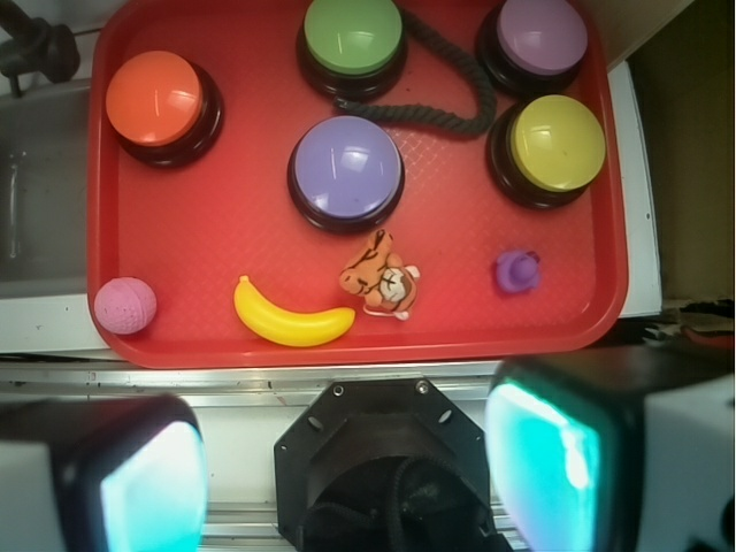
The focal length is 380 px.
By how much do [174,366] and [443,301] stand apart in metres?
0.223

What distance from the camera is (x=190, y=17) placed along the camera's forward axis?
32.6 centimetres

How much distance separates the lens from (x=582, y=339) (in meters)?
0.294

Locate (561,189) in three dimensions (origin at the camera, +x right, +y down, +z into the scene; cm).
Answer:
(15.8, -6.9, 27.6)

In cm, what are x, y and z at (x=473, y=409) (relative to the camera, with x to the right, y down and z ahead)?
(9.9, 10.3, 30.1)

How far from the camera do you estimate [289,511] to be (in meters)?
0.288

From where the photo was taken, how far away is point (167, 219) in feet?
1.045

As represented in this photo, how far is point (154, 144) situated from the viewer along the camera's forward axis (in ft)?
0.954

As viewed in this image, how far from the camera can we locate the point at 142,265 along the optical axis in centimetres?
31.7

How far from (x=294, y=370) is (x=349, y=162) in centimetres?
17.0

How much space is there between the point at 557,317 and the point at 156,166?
0.359 metres

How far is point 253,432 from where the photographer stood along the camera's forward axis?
311 mm

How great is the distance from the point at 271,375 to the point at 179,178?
0.606 feet

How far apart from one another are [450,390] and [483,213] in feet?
0.484

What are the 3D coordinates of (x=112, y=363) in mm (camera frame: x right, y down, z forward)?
(-205, 71, 317)

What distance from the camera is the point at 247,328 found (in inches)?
12.37

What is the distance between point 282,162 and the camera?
321 mm

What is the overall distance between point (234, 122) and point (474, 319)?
26.3 centimetres
